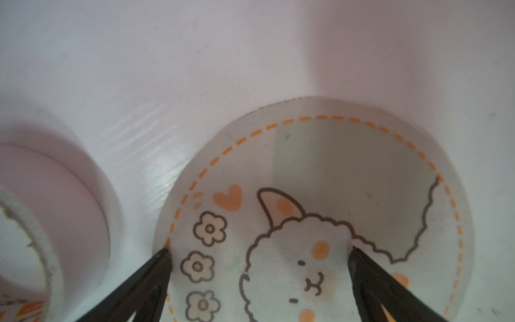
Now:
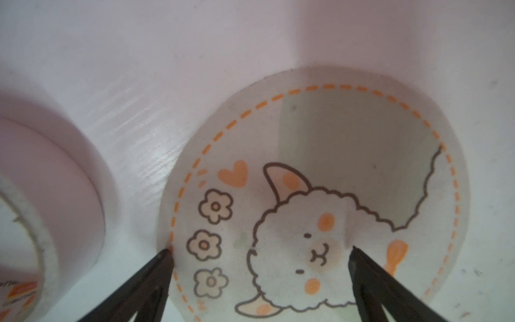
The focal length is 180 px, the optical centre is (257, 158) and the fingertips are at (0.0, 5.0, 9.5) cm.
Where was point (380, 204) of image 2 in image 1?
[376, 234]
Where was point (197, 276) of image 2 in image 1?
[189, 298]
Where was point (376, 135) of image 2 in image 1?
[370, 165]
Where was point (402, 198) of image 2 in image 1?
[399, 229]
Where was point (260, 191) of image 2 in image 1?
[253, 215]
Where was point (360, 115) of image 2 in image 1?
[353, 145]
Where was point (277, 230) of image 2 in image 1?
[270, 255]
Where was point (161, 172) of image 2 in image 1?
[160, 193]
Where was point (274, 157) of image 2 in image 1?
[268, 183]
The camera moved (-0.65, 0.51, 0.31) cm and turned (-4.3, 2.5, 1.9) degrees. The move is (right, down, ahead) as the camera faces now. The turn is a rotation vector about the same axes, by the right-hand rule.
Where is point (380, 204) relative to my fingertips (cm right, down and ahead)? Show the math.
Same point in image 1: (376, 234)
Lens distortion: small
With the camera's turn undone = (376, 234) rotated by (4.3, -2.5, -1.9) degrees = (364, 213)
Disparity in x = 364 - 380 = -16 px
Pixels from centre = 364 - 257 = 107 px
Depth = (focal length * move right - pixels from centre * move ahead) / disparity = (180 * (-0.65) - 107 * 0.31) / (-16) = (-117 - 33.17) / (-16) = -150.17 / (-16) = 9.4 cm
Right of the camera: about 6.4 cm
Down from the camera: about 2.2 cm
Offset = (right, down, depth) - fingertips = (6.4, 2.2, 9.4) - (0.0, 5.0, 9.5) = (6.4, -2.8, -0.1) cm
Between the fingers? no
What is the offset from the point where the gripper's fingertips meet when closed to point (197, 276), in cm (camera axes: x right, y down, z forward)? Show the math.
Same point in image 1: (189, 298)
Lens distortion: small
With the camera's turn undone = (189, 298) rotated by (4.3, -2.5, -1.9) degrees = (188, 282)
Disparity in x = 188 - 197 = -9 px, too small to triangulate
Depth: about 9.9 cm
Right of the camera: about -3.3 cm
Down from the camera: about 6.1 cm
Offset = (right, down, depth) - fingertips = (-3.3, 6.1, 9.9) - (0.0, 5.0, 9.5) = (-3.3, 1.1, 0.4) cm
Between the fingers? maybe
